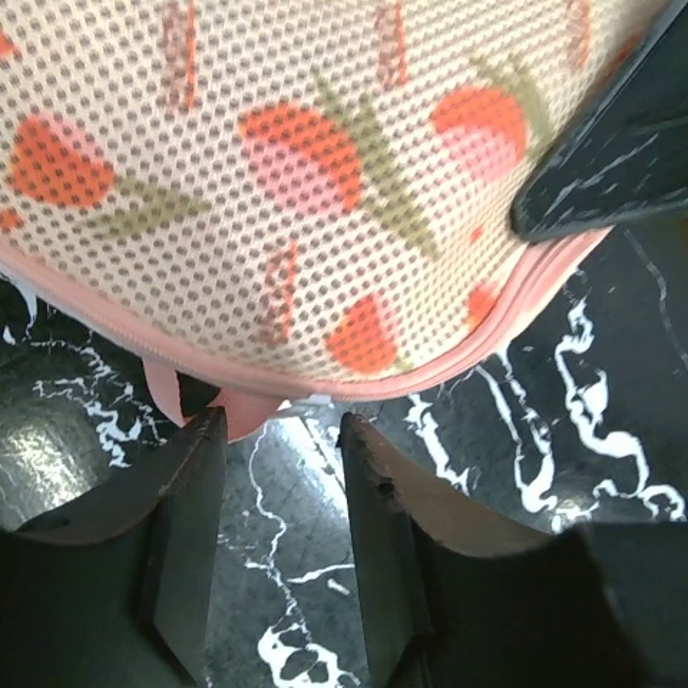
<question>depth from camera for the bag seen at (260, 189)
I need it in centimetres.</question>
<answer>The camera is 12.1 cm from the bag.</answer>
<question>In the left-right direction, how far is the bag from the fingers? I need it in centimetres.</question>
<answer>I'd say 0.5 cm to the left.</answer>
